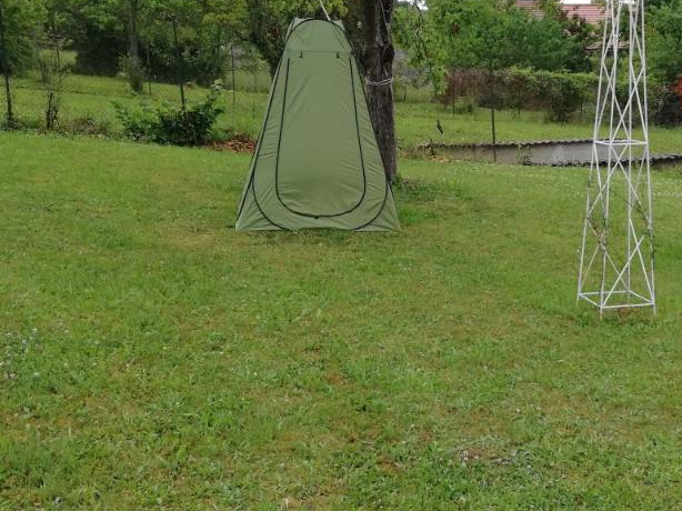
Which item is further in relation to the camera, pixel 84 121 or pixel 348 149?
pixel 84 121

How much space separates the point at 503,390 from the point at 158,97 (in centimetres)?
1828

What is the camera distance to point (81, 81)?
24533mm

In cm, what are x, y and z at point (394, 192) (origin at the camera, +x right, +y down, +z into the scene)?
(69, -80, 1034)

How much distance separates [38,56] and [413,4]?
12.6 m

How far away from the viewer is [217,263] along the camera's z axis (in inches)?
282

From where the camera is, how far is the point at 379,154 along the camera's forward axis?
825 cm

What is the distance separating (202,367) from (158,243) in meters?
2.88

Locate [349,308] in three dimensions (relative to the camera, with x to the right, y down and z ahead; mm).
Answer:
(75, 382, 6149)

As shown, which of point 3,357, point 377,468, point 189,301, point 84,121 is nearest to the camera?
point 377,468

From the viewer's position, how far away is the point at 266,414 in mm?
4494

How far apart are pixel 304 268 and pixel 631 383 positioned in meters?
3.18

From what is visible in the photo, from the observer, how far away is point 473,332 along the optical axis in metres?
5.66

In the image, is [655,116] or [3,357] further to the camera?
[655,116]

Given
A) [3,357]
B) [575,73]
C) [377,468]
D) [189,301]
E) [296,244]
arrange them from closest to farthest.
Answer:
[377,468] → [3,357] → [189,301] → [296,244] → [575,73]

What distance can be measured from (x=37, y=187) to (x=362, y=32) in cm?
402

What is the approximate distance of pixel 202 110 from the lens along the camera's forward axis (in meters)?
14.8

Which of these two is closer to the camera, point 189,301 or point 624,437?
point 624,437

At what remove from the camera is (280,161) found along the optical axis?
8.15 meters

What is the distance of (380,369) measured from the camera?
504cm

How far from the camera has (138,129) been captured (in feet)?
48.0

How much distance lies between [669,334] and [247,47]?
1966 centimetres

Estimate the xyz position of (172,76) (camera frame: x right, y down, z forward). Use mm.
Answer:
(-5290, -5780, 27131)
